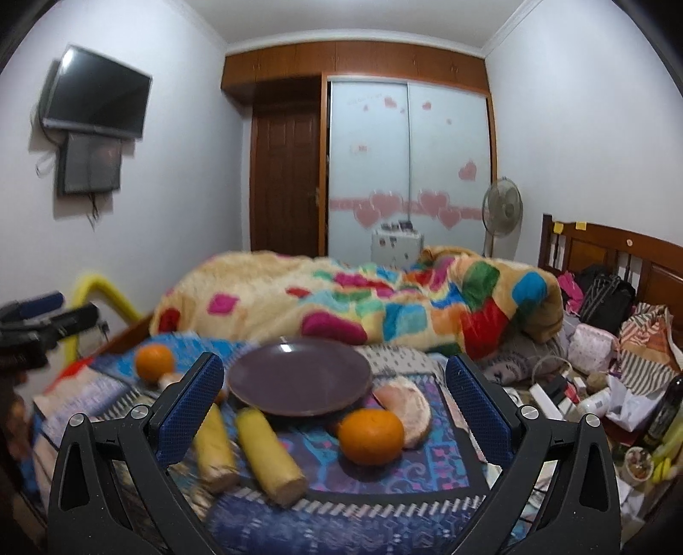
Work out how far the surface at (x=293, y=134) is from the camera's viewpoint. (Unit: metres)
2.556
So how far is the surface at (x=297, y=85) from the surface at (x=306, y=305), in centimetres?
241.4
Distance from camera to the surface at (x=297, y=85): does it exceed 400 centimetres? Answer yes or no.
no
